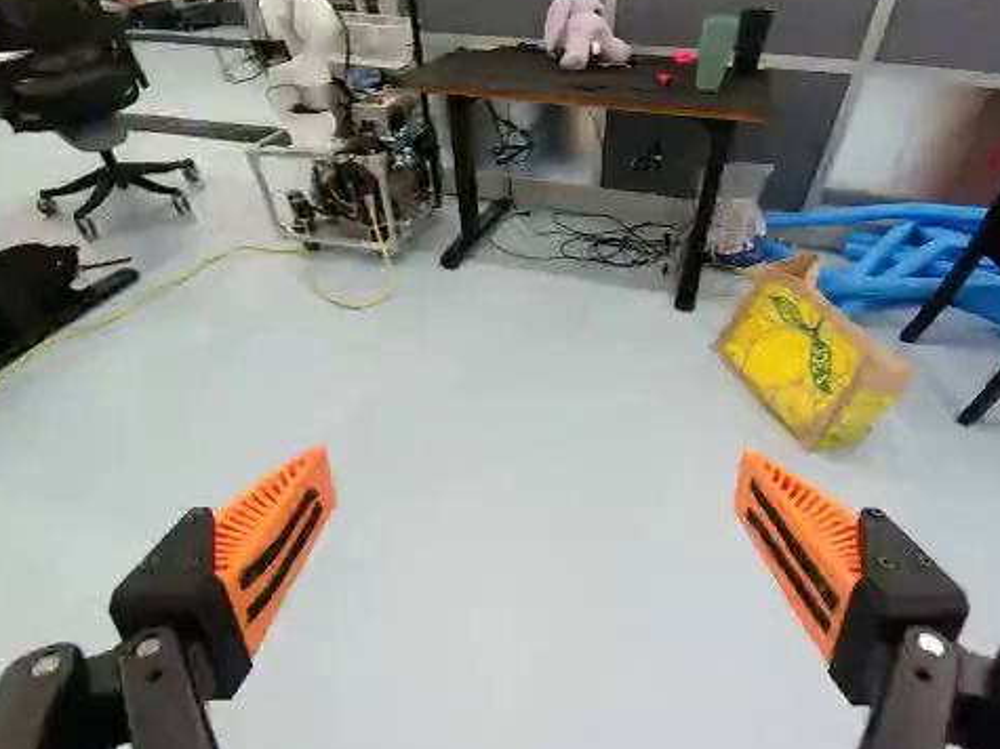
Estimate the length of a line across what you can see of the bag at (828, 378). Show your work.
Actual size ≈ 44.0 cm
Opposite edges: (753, 288), (870, 427)
Size in pixels = sqrt((870 - 753)^2 + (427 - 288)^2) = 182 px
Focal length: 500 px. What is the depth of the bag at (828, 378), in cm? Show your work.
Distance from the camera = focal length * actual size / size in pixels = 500 * 44.0 / 182 = 120.9 cm
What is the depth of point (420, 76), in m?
1.492
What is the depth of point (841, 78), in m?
1.649
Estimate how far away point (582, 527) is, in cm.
108.5
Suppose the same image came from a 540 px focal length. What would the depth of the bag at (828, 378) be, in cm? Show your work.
Distance from the camera = focal length * actual size / size in pixels = 540 * 44.0 / 182 = 130.5 cm
